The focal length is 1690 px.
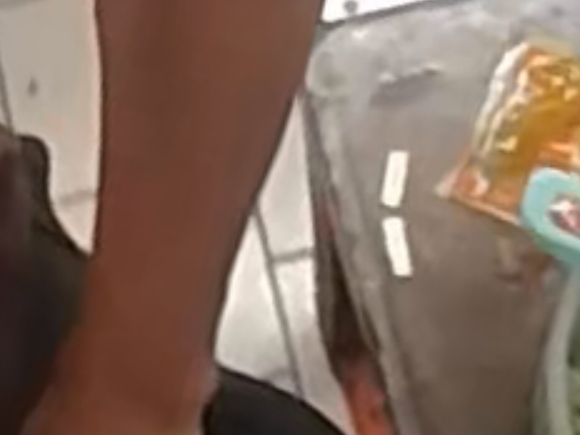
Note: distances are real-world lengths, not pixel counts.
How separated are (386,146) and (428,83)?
0.037 meters

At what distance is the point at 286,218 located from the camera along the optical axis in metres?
1.500

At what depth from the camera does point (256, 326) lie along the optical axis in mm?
1512

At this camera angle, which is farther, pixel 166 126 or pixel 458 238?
pixel 458 238

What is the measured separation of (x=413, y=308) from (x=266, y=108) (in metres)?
0.204

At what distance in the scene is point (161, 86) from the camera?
0.528 m

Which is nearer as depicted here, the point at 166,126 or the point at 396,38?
the point at 166,126

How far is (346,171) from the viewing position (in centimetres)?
71.1

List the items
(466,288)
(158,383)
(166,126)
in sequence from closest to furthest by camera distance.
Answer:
(166,126) → (158,383) → (466,288)

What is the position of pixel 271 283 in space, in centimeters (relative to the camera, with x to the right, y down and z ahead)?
(-1.7, 5.9, 151.4)

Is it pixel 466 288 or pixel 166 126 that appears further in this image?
pixel 466 288

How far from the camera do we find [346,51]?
2.400 ft

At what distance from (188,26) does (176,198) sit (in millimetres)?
63

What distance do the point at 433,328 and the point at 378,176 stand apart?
0.068 meters

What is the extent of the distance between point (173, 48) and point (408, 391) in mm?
228

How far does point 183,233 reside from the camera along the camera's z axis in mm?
558

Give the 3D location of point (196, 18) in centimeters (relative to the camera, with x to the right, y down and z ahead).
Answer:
(-2.9, -6.1, 51.2)

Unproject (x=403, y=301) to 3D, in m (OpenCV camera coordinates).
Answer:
(0.048, 0.035, 0.713)

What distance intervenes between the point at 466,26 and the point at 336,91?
0.214 ft

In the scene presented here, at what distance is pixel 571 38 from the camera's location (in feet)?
2.426

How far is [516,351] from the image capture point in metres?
0.700

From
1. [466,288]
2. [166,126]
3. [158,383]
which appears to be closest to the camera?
[166,126]

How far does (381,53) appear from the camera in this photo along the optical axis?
0.732 m
